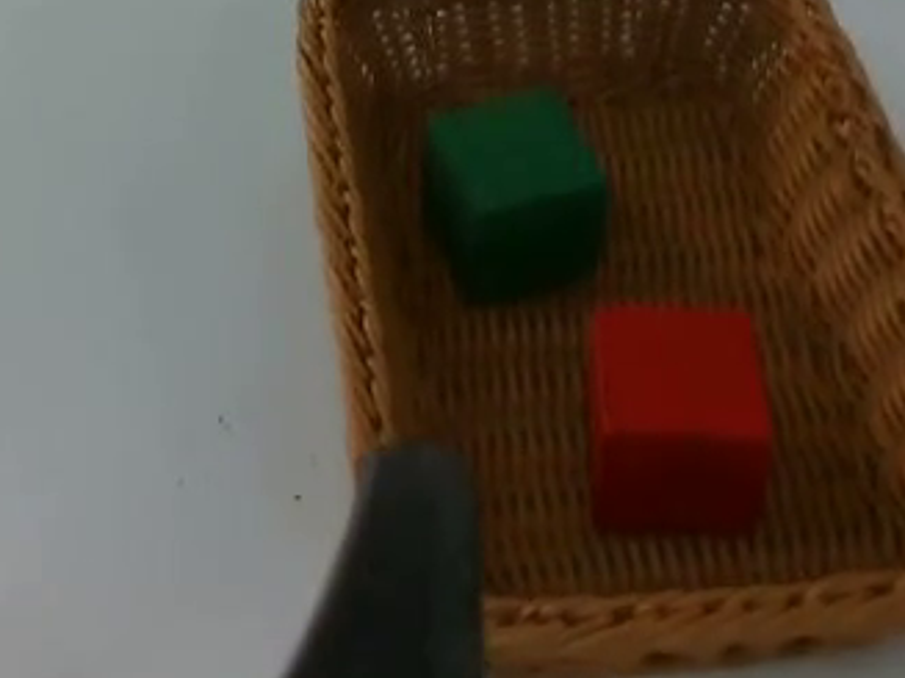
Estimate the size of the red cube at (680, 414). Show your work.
Real span ~ 6.7 cm
Opposite edges: (680, 308), (680, 532)
Span in pixels = 532 - 308 = 224 px
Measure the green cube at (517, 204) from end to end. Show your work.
Real span ~ 6.9 cm
Opposite edges: (488, 99), (541, 291)
Span in pixels = sqrt((541 - 488)**2 + (291 - 99)**2) = 199 px
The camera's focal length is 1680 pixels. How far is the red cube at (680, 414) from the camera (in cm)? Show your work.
Depth = focal length * real span / span in pixels = 1680 * 6.7 / 224 = 50.2 cm
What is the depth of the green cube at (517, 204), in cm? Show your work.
Depth = focal length * real span / span in pixels = 1680 * 6.9 / 199 = 58.3 cm
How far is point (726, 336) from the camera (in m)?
0.510
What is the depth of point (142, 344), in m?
0.592
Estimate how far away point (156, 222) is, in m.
0.635
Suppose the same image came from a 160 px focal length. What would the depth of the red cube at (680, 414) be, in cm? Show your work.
Depth = focal length * real span / span in pixels = 160 * 6.7 / 224 = 4.8 cm
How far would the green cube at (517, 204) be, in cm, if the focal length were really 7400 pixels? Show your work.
Depth = focal length * real span / span in pixels = 7400 * 6.9 / 199 = 256.6 cm
